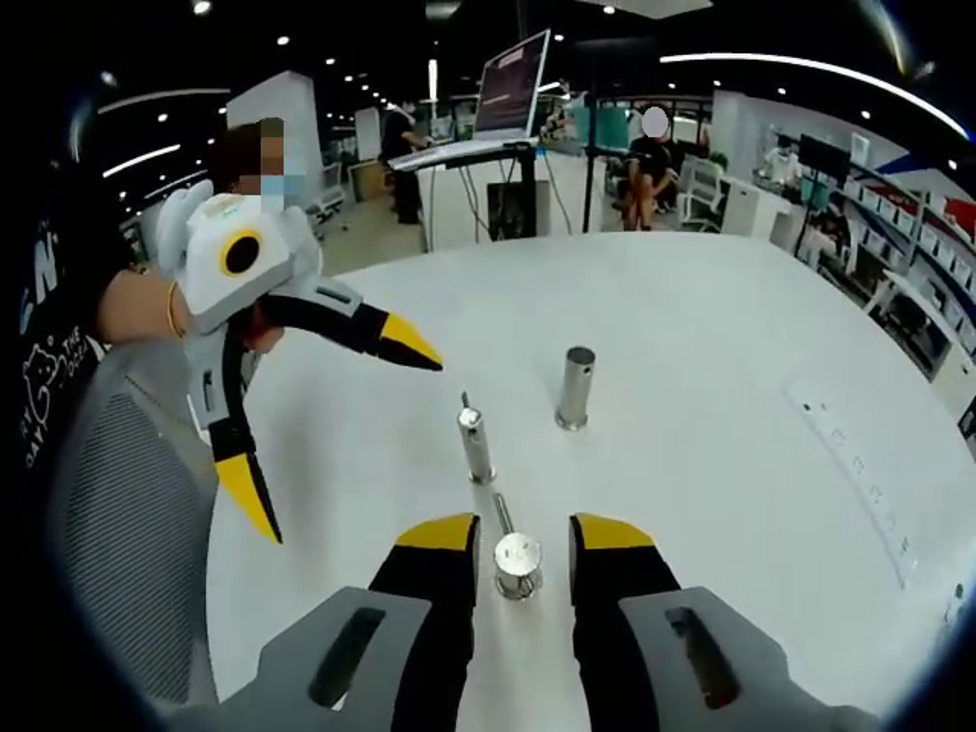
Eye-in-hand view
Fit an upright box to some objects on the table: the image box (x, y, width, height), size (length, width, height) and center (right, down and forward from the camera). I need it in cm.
silver metal cylinder: [458, 393, 38, 92], [1.6, 1.5, 6.4], [-0.5, 5.2, 19.3] cm
silver metal cylinder: [555, 346, 40, 86], [2.0, 1.8, 6.4], [6.1, 2.0, 22.1] cm

